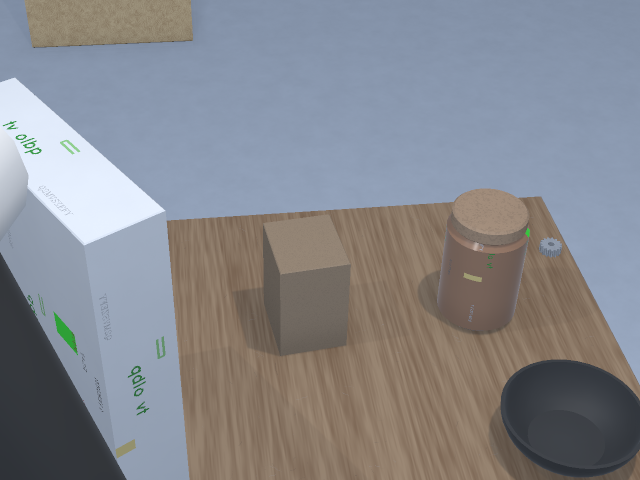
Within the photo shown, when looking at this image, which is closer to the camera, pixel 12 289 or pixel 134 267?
pixel 12 289

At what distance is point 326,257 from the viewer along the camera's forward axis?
0.877m

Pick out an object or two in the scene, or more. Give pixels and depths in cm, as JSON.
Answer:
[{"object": "gear", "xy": [550, 247], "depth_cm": 104.0}, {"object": "box", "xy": [306, 284], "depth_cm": 87.4}]

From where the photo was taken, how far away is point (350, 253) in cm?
103.8

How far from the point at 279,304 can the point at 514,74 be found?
2.158 metres

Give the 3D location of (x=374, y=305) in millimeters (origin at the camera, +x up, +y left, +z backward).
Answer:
(-63, -52, -977)

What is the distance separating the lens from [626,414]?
33.31 inches

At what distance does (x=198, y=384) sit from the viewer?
2.923ft

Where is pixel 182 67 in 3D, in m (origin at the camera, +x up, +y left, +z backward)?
(0.489, 0.389, -2.879)

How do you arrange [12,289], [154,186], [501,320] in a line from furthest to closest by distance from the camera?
[154,186], [501,320], [12,289]

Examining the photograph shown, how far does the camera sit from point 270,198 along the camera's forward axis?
2.398 m

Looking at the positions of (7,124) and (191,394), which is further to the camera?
(191,394)

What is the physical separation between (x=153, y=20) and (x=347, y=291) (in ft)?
7.287

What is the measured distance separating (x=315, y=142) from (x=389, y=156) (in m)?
0.194

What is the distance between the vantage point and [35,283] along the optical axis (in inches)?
26.41

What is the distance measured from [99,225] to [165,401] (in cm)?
15.7

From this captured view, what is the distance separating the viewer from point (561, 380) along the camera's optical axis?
0.876 meters

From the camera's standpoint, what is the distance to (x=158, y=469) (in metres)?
0.714
